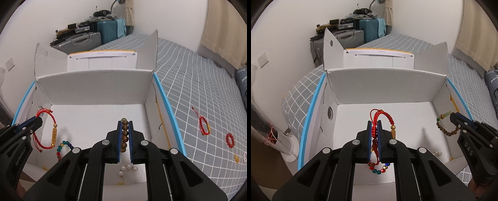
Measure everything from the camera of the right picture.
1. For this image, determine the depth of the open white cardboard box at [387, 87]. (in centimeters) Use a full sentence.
Measured from the camera, the open white cardboard box at [387, 87] is 23.9 cm away.
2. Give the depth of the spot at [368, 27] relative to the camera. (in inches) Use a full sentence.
Along the camera's viewing axis, the spot at [368, 27] is 28.0 in out.
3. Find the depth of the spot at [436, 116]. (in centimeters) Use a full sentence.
Relative to the camera, the spot at [436, 116] sits at a depth of 26.5 cm.
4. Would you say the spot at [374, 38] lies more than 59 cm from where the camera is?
Yes
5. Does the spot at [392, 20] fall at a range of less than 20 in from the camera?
No
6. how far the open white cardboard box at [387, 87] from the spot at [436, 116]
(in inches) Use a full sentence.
The straight-line distance between the open white cardboard box at [387, 87] and the spot at [436, 116] is 7.8 in.
